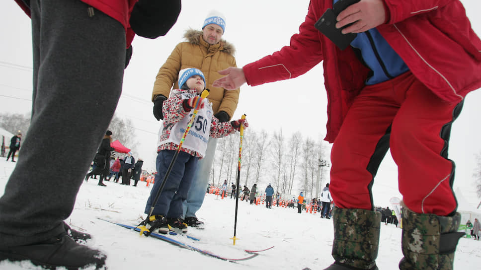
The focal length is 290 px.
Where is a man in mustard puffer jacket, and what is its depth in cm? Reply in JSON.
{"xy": [220, 99], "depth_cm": 245.9}
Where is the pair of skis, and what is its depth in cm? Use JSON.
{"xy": [188, 245], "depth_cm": 140.9}
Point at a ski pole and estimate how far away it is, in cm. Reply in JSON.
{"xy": [171, 166], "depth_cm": 170.7}
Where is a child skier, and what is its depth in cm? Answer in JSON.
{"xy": [187, 152], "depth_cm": 190.0}
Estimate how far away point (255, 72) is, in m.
1.44
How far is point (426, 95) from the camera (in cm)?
102.2
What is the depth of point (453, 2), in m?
1.02
